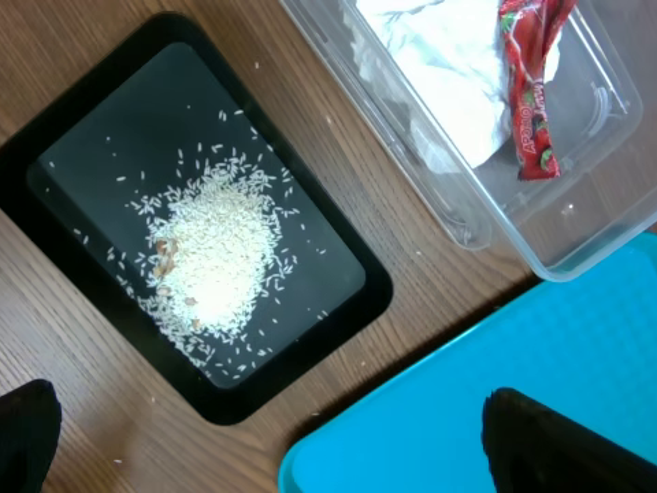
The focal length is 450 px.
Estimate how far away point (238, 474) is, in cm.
41.4
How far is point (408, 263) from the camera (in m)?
0.385
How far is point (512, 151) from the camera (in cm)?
36.8
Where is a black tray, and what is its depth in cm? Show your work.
Location: (112, 130)
Opposite edges: (74, 88), (312, 365)
Apparent size = √((312 − 74)² + (365 − 88)²) = 365 px
Real size ≈ 29.5 cm
Depth = focal length × real size ÷ apparent size = 450 × 29.5 ÷ 365 = 36.4 cm
